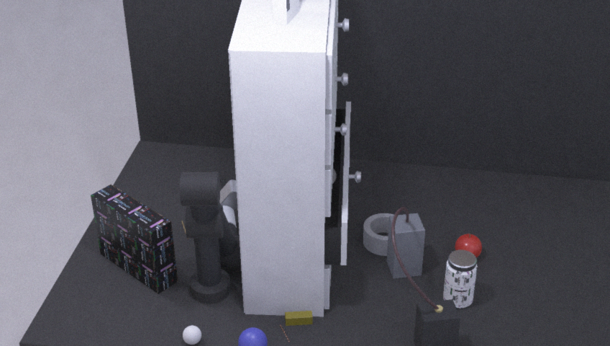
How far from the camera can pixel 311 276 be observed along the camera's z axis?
1956 mm

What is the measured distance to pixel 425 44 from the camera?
2350 mm

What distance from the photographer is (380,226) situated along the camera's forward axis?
2.256 metres

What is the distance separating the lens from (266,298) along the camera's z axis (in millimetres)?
1998

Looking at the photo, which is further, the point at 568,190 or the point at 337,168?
the point at 568,190

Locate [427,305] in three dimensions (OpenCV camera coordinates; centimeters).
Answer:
(25.3, 27.4, 188.3)

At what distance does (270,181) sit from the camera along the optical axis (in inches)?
71.74

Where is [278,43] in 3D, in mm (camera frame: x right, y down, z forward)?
(-50, -239, 1688)

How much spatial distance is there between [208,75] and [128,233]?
621 mm

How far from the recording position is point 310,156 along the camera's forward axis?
5.854 ft

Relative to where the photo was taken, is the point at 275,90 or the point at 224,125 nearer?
the point at 275,90

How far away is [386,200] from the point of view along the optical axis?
2.381 meters

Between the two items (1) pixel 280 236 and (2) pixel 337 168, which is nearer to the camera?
(1) pixel 280 236

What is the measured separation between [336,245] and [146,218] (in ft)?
1.423

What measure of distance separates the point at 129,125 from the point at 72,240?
0.784m

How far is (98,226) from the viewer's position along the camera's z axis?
214.5 centimetres

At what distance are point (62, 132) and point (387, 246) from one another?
208.7 cm
